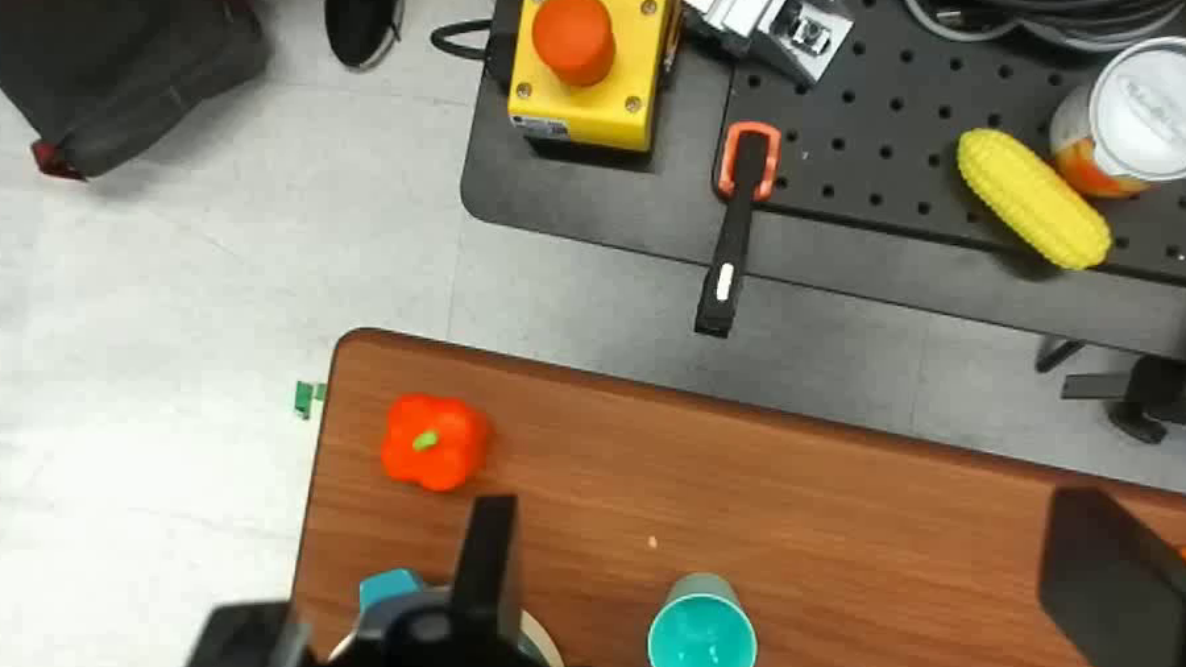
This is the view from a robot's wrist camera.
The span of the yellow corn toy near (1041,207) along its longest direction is 9.5 centimeters.
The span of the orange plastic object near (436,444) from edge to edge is 4.9 centimeters.
